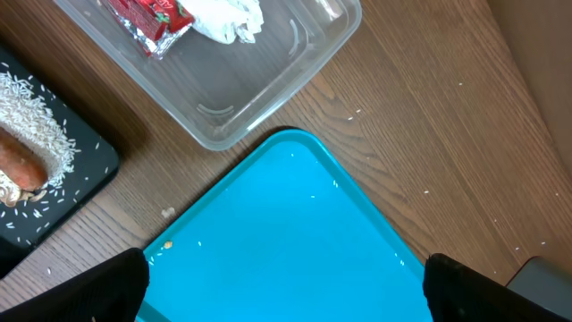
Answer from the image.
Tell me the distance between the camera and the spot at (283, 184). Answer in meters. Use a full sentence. From the look of it, the spot at (283, 184) is 0.363 metres from the camera.
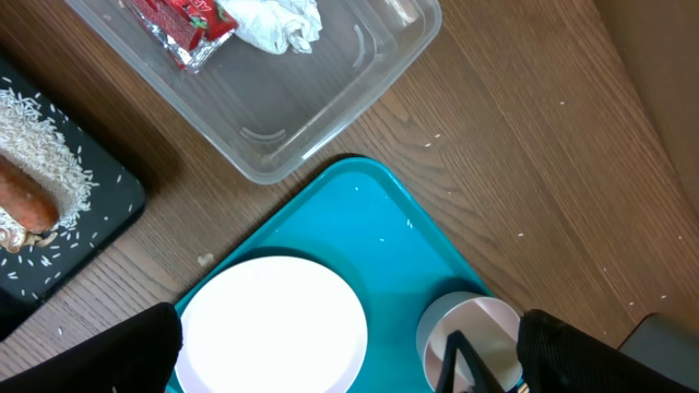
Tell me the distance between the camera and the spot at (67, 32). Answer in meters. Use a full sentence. From the look of it, the spot at (67, 32) is 0.284 metres from the camera.
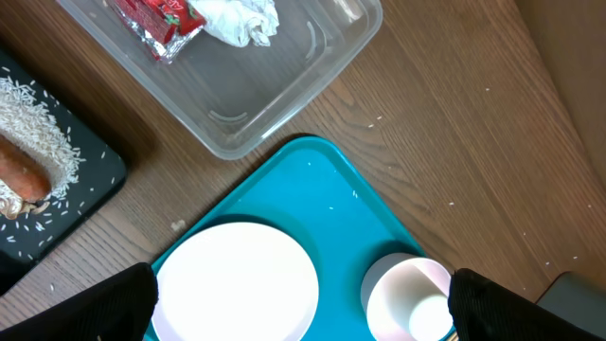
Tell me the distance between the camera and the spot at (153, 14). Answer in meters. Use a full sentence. From the look of it, the spot at (153, 14) is 0.259 metres from the camera.
